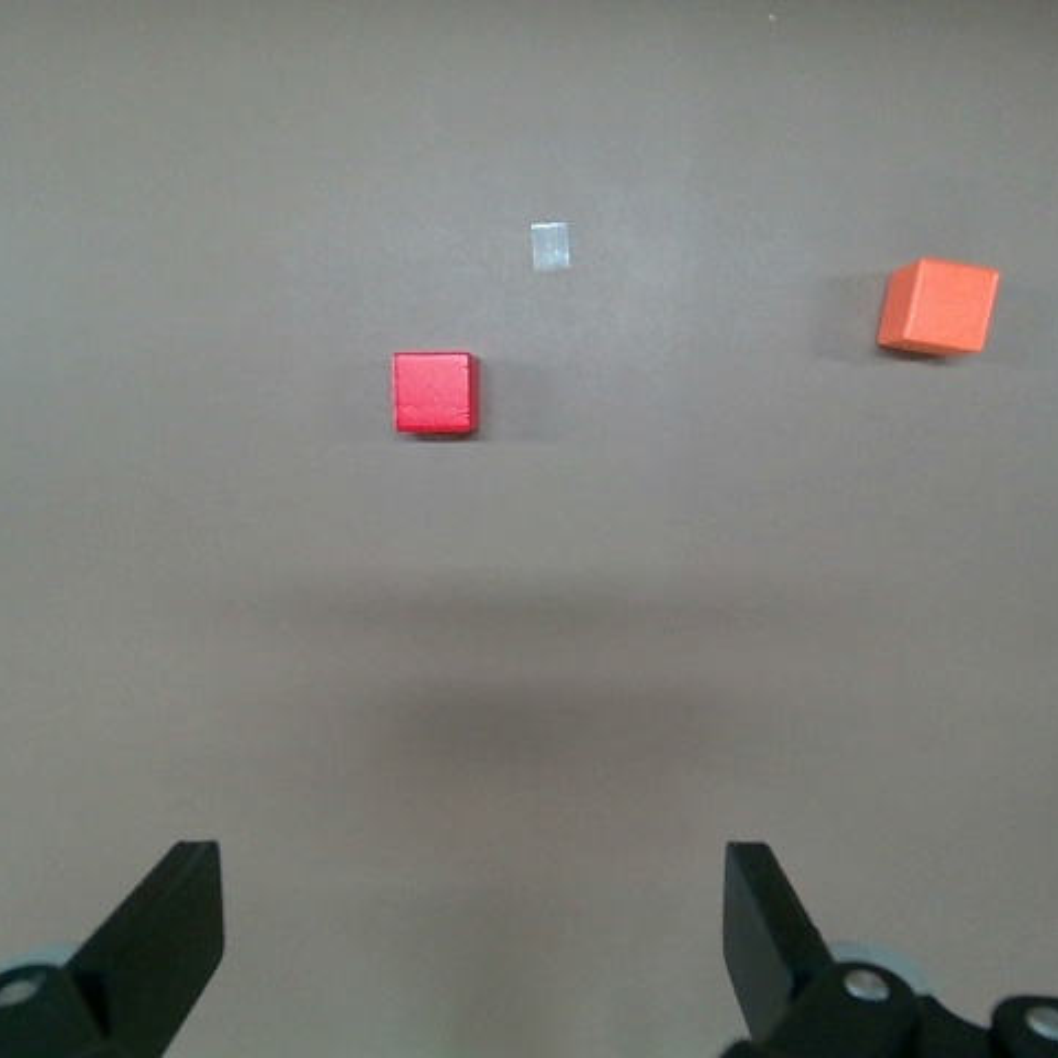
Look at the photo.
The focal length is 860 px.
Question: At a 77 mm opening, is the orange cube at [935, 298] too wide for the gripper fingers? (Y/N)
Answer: N

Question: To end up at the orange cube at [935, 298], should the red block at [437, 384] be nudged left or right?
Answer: Right

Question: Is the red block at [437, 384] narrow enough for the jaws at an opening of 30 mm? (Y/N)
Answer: N

